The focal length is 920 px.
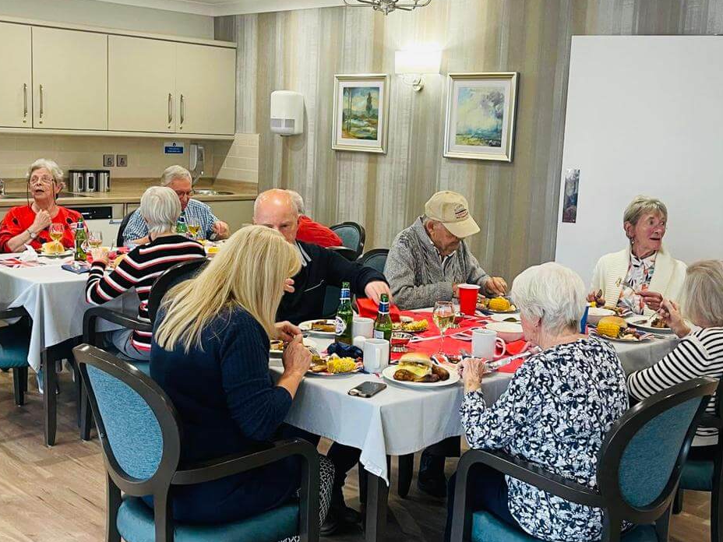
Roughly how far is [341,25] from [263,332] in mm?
5499

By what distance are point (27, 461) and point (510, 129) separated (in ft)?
12.7

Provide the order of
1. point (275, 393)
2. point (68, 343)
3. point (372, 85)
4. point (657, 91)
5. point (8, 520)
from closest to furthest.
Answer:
1. point (275, 393)
2. point (8, 520)
3. point (68, 343)
4. point (657, 91)
5. point (372, 85)

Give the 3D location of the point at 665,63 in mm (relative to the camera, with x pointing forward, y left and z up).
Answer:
(5502, -1831, 1250)

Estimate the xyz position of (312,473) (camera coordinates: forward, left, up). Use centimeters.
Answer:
(254, 14, -56)

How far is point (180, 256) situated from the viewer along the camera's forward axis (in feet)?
12.5

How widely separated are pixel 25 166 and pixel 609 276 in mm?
5190

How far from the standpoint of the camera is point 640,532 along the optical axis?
2.51m

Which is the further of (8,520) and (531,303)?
(8,520)

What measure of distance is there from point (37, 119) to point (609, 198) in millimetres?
4425

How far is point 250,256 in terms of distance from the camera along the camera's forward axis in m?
2.44

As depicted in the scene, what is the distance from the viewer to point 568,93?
19.6ft

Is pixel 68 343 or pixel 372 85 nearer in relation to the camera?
pixel 68 343

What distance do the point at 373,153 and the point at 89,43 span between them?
2.47m

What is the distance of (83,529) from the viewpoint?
3.40m

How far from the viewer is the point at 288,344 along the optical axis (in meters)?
2.69

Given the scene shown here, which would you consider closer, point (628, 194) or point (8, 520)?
point (8, 520)

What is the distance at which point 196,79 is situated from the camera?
818 centimetres

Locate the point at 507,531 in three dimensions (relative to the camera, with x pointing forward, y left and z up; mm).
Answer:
(2487, -396, -706)

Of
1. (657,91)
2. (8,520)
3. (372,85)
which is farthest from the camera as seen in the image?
(372,85)

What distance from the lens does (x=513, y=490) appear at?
2478 millimetres

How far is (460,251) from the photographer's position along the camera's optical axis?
421 centimetres

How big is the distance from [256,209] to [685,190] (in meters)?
3.01
